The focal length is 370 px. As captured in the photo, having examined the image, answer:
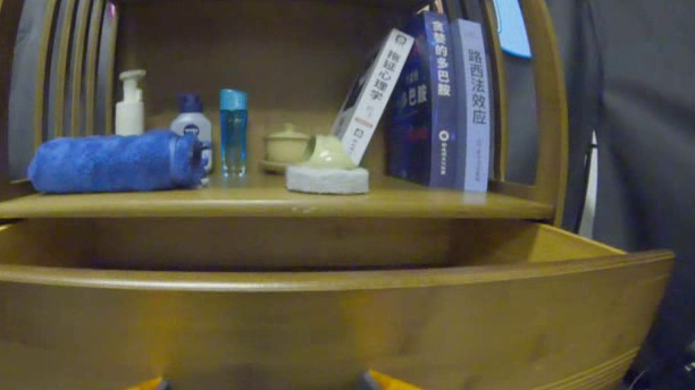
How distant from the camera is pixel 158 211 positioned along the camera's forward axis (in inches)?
9.83

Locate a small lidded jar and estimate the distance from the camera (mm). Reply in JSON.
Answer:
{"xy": [285, 144], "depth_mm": 503}

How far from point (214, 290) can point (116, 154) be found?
239 millimetres

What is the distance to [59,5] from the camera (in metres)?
0.279

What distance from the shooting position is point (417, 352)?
0.471 ft

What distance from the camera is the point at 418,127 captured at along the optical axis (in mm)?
490

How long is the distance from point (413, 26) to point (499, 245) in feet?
1.141

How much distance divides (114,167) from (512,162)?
808 millimetres

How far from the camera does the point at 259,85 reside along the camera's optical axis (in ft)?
1.937

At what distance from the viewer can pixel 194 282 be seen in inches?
4.70

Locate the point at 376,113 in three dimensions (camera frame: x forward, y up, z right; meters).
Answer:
(0.473, 0.120, 0.041)

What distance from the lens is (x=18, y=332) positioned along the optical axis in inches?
3.94

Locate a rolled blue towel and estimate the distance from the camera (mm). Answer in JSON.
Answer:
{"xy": [114, 162], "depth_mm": 280}

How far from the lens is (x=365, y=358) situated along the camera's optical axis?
0.138 m

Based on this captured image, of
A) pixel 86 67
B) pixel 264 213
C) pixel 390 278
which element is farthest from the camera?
pixel 86 67

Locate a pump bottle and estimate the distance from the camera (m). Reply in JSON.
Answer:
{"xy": [128, 104], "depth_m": 0.456}

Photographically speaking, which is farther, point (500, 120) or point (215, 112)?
point (215, 112)

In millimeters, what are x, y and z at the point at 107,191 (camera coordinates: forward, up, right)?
(288, 10, -215)

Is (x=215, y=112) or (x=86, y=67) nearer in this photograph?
(x=86, y=67)

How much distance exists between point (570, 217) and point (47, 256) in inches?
45.81

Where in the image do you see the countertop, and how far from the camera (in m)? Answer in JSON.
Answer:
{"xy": [437, 205], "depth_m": 0.314}
